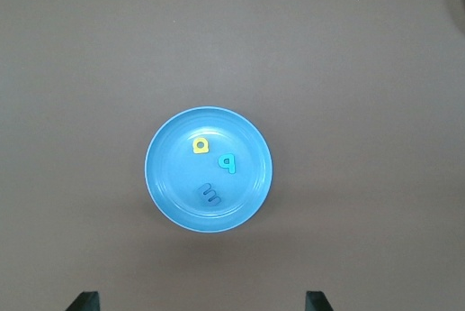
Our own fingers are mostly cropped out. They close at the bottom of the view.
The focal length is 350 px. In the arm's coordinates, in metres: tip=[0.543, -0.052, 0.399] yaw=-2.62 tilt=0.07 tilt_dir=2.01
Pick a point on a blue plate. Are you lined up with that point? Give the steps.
Blue plate: at (208, 160)
Spot straight below the gripper: (221, 165)
Error right in the picture ≈ -0.021 m
Error up in the picture ≈ 0.007 m
Picture right, in the arm's axes = (cos(yaw), sin(yaw)) = (cos(-2.62), sin(-2.62)) = (-0.867, -0.498)
Picture up, in the arm's axes = (-sin(yaw), cos(yaw)) = (0.498, -0.867)
Move = error right * picture right + error up * picture up = -0.021 * (-0.867, -0.498) + 0.007 * (0.498, -0.867) = (0.022, 0.004) m
Target = tip + move = (0.543, -0.052) + (0.022, 0.004) = (0.565, -0.048) m
Distance to move = sqrt(0.022^2 + 0.004^2) = 0.022 m
Lined up (within 0.02 m)? 0.022 >= 0.02, so no
